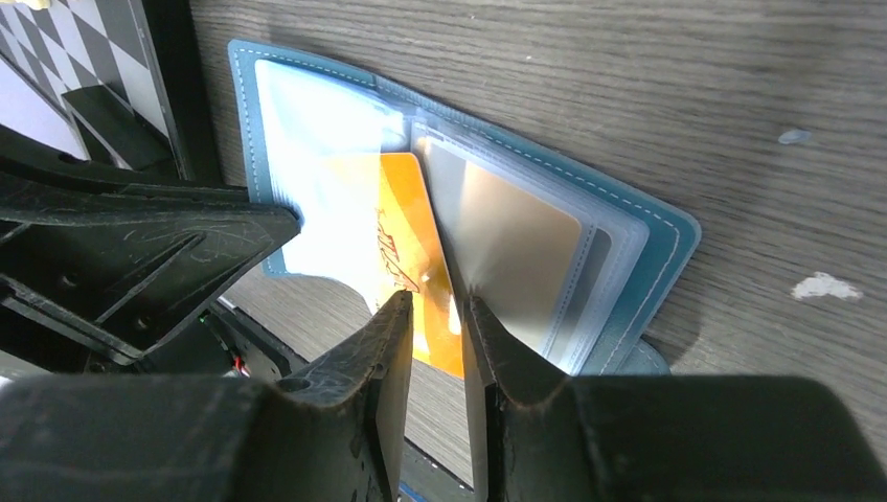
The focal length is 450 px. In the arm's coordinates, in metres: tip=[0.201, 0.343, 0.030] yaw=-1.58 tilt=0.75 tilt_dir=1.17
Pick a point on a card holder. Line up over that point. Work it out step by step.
Card holder: at (636, 234)
Going straight down, the gripper lands at: (450, 293)
Error right in the picture ≈ 0.052 m
Error up in the picture ≈ 0.041 m
Picture right, in the arm's axes = (cos(yaw), sin(yaw)) = (cos(-1.58), sin(-1.58)) = (-0.009, -1.000)
Picture up, in the arm's axes = (-sin(yaw), cos(yaw)) = (1.000, -0.009)
Move = error right · picture right + error up · picture up = 0.052 · (-0.009, -1.000) + 0.041 · (1.000, -0.009) = (0.041, -0.052) m
Target = tip + move = (0.201, 0.343) + (0.041, -0.052) = (0.242, 0.291) m
Distance to move = √(0.041² + (-0.052)²) = 0.066 m
Already lined up (within 0.02 m)? 0.066 ≥ 0.02, so no
